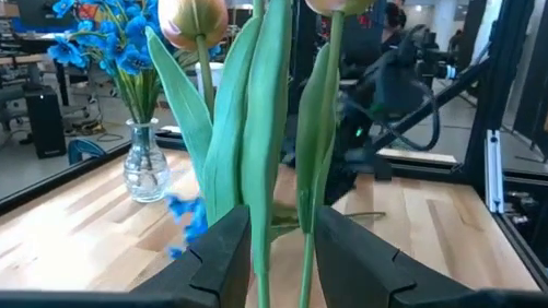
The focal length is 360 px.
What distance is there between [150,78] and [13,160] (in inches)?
137.69

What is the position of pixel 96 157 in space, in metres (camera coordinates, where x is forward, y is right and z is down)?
(0.720, -0.371, 0.008)

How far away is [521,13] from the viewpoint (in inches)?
23.57

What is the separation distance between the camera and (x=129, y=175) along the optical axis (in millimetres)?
520

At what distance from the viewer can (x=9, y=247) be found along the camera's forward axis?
0.439 meters

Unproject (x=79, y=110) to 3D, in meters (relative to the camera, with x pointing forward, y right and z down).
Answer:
(4.383, -2.485, -0.551)

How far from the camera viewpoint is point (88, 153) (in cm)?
73.5

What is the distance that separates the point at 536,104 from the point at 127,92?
168.51 inches

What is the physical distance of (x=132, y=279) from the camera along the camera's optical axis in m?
0.397

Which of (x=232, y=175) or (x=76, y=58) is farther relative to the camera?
(x=76, y=58)

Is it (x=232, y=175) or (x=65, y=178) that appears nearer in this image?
(x=232, y=175)

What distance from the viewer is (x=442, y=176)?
28.36 inches

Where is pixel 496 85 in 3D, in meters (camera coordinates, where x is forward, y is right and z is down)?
(0.640, 0.387, -0.119)

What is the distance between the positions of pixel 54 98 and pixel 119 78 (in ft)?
10.896

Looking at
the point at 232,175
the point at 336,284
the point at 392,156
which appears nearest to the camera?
the point at 336,284

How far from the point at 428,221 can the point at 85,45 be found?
53.6 centimetres

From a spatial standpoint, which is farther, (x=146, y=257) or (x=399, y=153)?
(x=399, y=153)

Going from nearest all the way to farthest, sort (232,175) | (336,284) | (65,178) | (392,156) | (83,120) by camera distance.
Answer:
(336,284), (232,175), (65,178), (392,156), (83,120)

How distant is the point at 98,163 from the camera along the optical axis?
715mm

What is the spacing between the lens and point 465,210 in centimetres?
60.8

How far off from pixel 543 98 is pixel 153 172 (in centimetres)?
417.6

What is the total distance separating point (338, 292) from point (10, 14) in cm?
467.3

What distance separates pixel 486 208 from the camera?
2.023 feet
